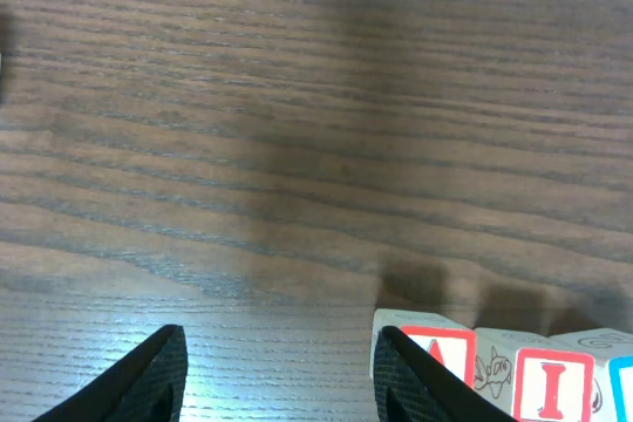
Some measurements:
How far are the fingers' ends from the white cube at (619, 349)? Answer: 143 mm
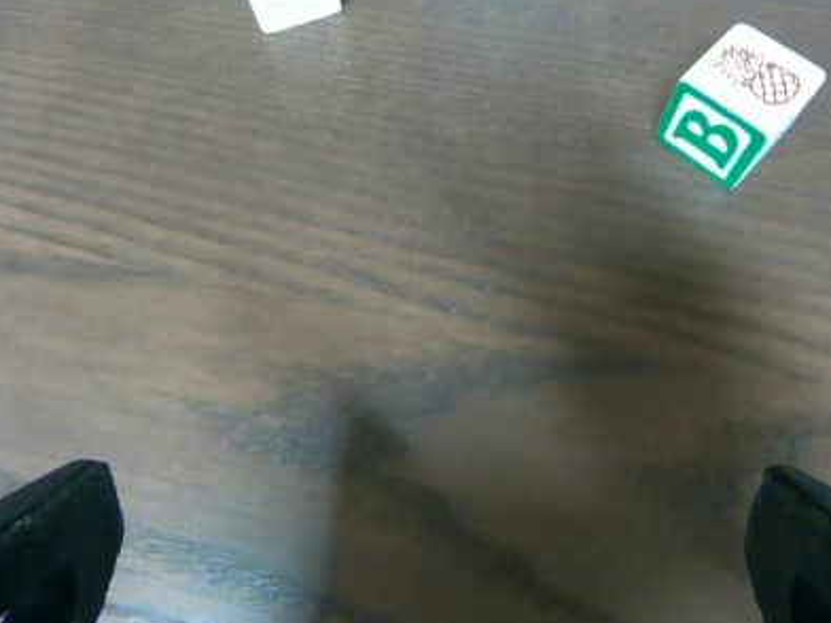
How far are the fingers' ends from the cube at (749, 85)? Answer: 156 mm
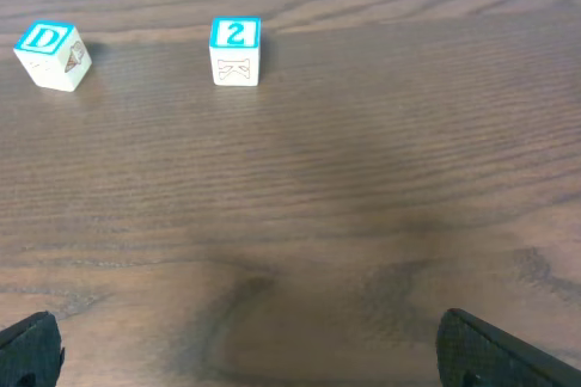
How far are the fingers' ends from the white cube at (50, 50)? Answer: 224 mm
